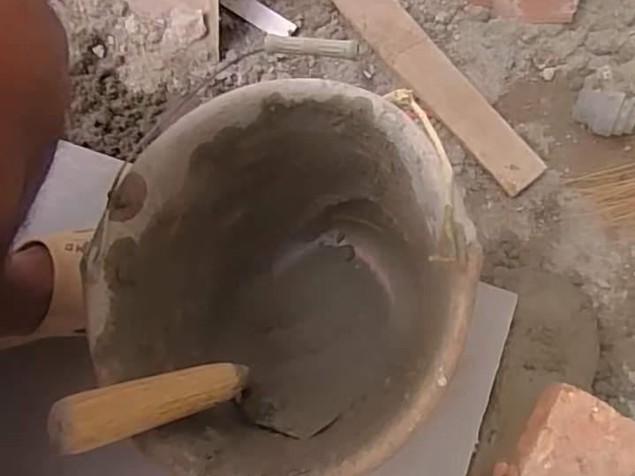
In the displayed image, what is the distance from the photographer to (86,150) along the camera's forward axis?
0.673m

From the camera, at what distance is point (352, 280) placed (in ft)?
1.870

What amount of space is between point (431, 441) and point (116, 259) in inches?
12.52

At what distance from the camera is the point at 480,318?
1.733 ft

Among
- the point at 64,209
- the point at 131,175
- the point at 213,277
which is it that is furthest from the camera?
the point at 64,209

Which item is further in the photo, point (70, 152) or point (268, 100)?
point (70, 152)

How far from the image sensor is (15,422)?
0.588 m

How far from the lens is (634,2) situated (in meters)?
0.660

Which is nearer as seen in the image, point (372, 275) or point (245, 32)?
point (372, 275)

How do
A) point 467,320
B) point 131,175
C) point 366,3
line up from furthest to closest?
point 366,3, point 131,175, point 467,320

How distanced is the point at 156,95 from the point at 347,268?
0.382 metres

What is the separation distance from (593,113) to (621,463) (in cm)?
42.5

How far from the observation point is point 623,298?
23.32 inches

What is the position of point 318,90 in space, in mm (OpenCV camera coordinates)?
(2, -114, 427)

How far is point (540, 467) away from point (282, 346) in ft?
0.871

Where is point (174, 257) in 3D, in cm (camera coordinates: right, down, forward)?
(-11.6, 1.6, 47.2)

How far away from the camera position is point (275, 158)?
50.1 cm

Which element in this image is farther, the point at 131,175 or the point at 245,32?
the point at 245,32

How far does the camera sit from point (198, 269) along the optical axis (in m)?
0.503

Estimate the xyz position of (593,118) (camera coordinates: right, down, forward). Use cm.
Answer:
(33.4, -14.4, 63.2)

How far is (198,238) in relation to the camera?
0.495 metres

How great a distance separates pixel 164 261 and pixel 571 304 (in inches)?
15.99

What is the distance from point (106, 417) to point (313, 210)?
0.282m
